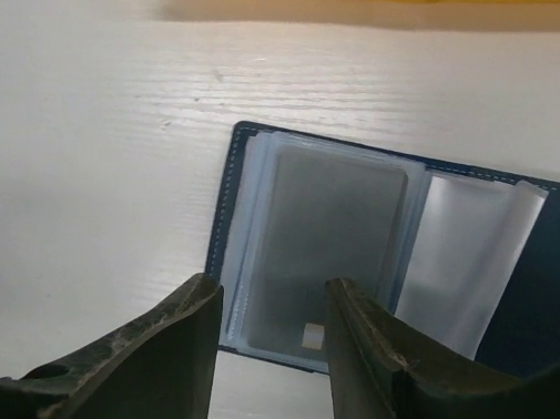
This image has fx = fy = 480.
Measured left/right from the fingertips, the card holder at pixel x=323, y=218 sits 2.1 cm to the right.
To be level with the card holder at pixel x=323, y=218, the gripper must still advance 5.3 cm.
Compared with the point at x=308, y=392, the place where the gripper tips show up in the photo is higher.
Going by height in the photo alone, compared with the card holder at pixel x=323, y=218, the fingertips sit lower.
